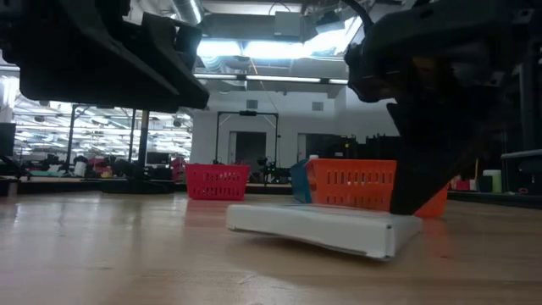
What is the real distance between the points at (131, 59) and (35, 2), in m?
0.044
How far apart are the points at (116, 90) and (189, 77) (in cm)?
4.2
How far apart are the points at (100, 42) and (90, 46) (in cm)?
0.7
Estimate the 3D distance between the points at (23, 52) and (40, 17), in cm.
2.0
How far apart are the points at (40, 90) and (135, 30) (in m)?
0.081
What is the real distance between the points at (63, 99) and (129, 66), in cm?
4.4
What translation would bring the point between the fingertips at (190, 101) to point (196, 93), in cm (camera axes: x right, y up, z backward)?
0.0, 0.7, -1.0
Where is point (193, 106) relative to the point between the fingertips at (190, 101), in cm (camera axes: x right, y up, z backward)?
-0.2, -0.1, -1.3
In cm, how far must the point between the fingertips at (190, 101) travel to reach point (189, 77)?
2.2
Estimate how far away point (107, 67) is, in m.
0.147
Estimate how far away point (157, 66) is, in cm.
18.2
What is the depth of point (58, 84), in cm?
15.1
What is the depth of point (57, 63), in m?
0.148
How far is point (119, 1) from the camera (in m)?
0.193
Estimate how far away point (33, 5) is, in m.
0.127
